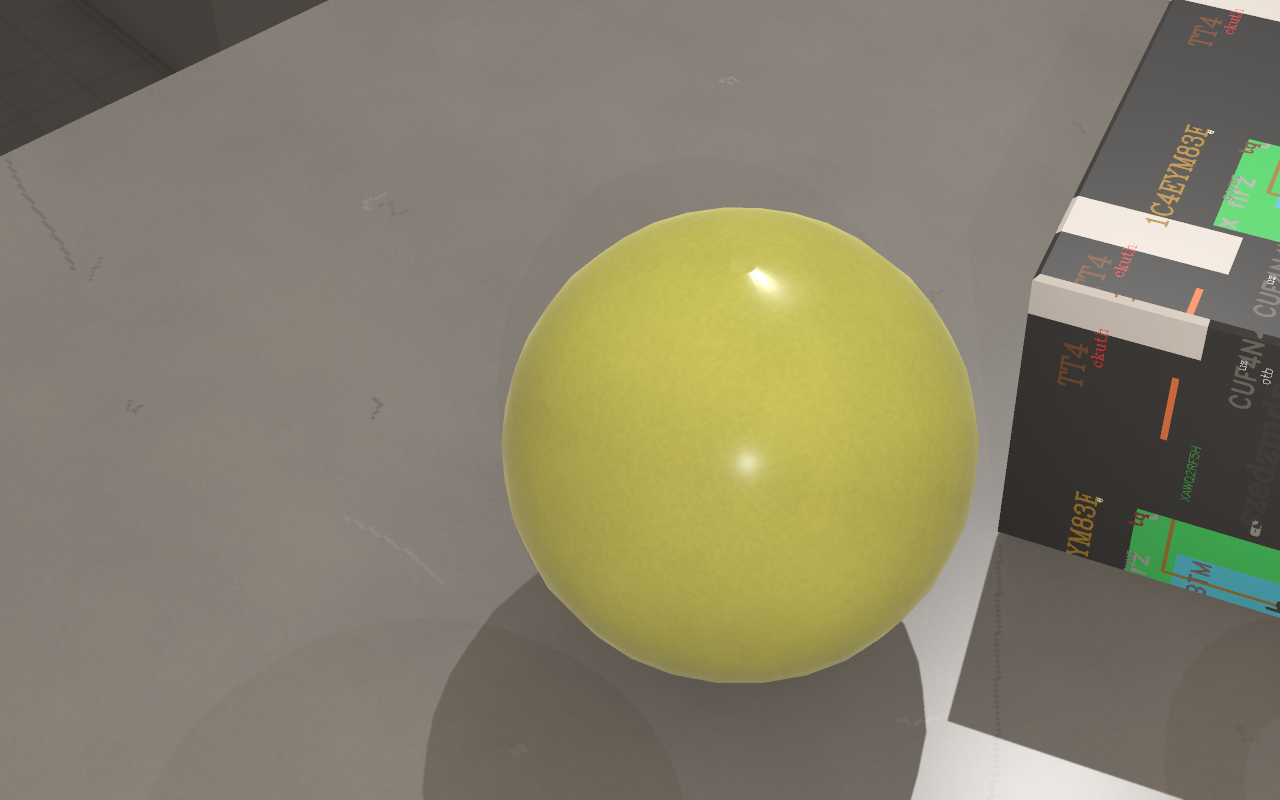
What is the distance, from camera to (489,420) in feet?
1.24

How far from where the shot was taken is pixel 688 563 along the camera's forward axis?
0.30 m

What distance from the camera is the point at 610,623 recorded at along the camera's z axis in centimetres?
30.9

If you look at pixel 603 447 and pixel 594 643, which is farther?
pixel 594 643

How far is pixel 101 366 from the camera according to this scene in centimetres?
38.7

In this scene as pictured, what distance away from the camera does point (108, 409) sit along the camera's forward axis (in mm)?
379

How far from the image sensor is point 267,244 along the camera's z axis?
0.41 m

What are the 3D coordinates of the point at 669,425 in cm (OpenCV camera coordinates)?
(0.4, 0.3, 29.3)

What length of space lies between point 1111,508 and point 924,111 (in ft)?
0.38

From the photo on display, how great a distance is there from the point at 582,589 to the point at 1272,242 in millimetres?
109

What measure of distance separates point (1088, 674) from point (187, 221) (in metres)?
0.18

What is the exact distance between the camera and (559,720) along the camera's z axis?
33.2 centimetres

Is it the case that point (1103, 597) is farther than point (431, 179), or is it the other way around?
point (431, 179)

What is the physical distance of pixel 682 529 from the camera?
0.964 feet

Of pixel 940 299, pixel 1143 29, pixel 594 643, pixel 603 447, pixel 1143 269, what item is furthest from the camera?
pixel 1143 29

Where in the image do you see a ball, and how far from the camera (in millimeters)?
(740, 445), 291 millimeters

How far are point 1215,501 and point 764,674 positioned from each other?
7.3 centimetres

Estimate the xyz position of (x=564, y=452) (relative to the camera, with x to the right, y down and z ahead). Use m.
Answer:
(-0.010, 0.007, 0.301)
